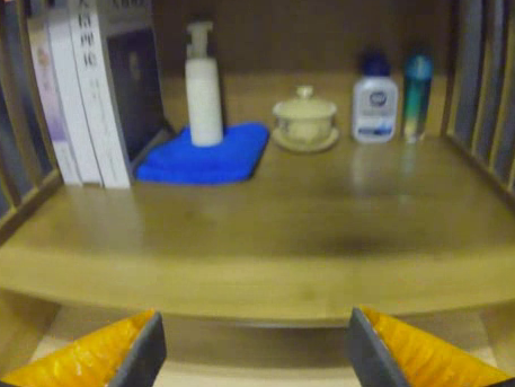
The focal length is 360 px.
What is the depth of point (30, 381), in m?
0.073
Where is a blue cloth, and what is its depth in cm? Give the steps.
Position in the image: (180, 164)
Endpoints: (142, 162), (263, 150)
Size in the image = √((263 - 142)² + (162 - 150)²) = 122 px
Actual size ≈ 14.8 cm
Distance from the camera = focal length · actual size / size in the image = 360 · 14.8 / 122 = 43.7 cm
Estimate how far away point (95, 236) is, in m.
0.315
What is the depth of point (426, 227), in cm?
30.3
